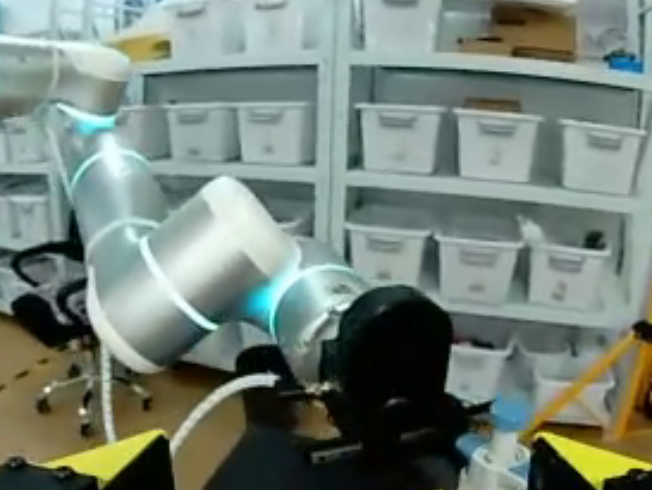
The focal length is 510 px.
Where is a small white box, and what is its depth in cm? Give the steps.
Location: (400, 135)
Endpoints: (365, 137), (439, 140)
Apparent size = sqrt((439 - 365)^2 + (140 - 137)^2) = 74 px
True size: about 24.8 cm
Distance from the camera = focal length * true size / apparent size = 510 * 24.8 / 74 = 170.9 cm
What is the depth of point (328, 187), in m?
1.760
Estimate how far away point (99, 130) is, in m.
0.578
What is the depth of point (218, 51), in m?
1.753
